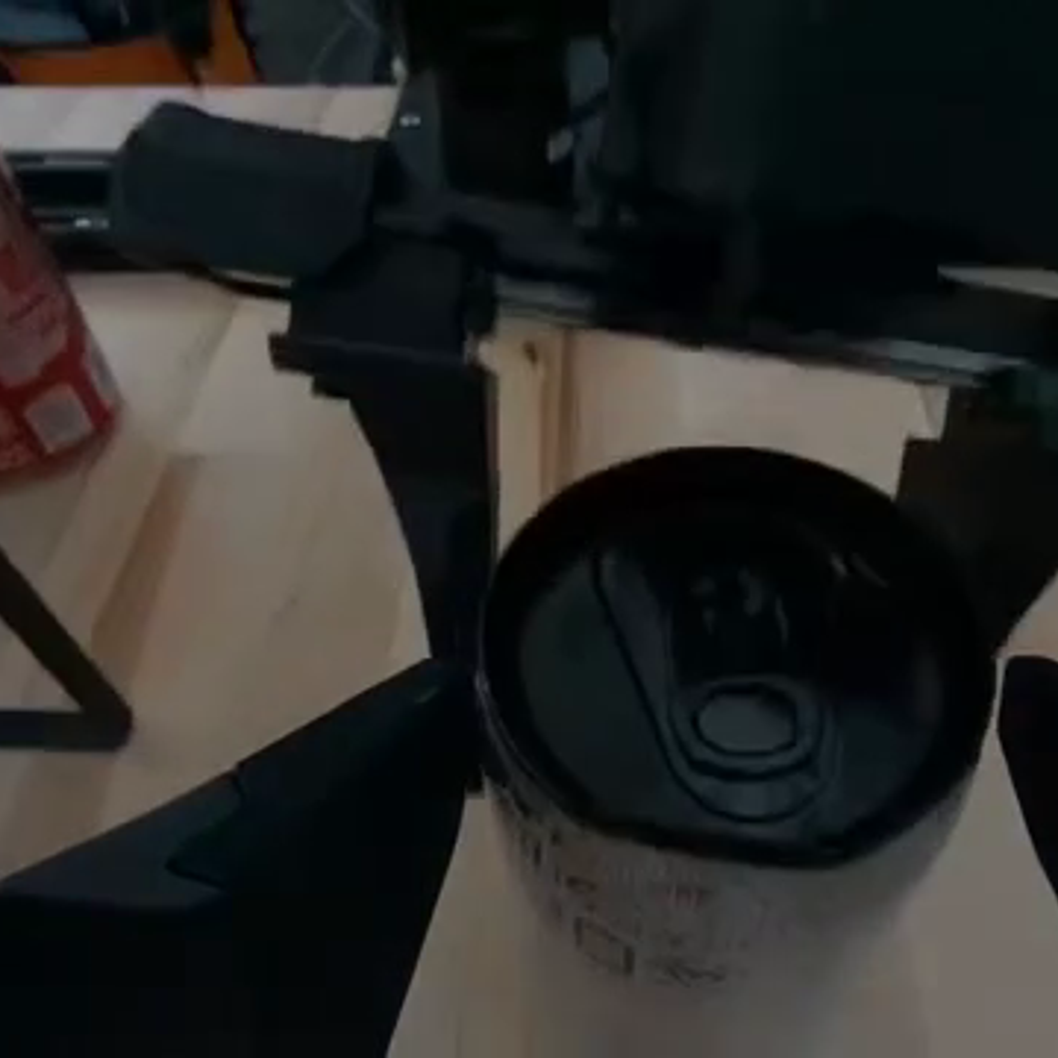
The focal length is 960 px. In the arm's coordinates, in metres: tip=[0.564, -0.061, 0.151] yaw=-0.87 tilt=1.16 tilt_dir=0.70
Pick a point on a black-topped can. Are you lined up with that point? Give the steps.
Black-topped can: pixel (736, 665)
Where the gripper would land if lowered vertically: (749, 704)
Offset right in the image ≈ -0.002 m
Offset up in the image ≈ -0.004 m
Image right, in the arm's axes = (cos(yaw), sin(yaw)) = (cos(-0.87), sin(-0.87)) = (0.645, -0.764)
Image up, in the arm's axes = (-sin(yaw), cos(yaw)) = (0.764, 0.645)
Move = offset right × image right + offset up × image up = -0.002 × (0.645, -0.764) + (-0.004) × (0.764, 0.645) = (-0.004, -0.001) m
New position = tip + move = (0.564, -0.061) + (-0.004, -0.001) = (0.560, -0.062) m
Distance to move = √((-0.004)² + (-0.001)²) = 0.004 m
Lined up (within 0.02 m)? 0.004 < 0.02, so yes
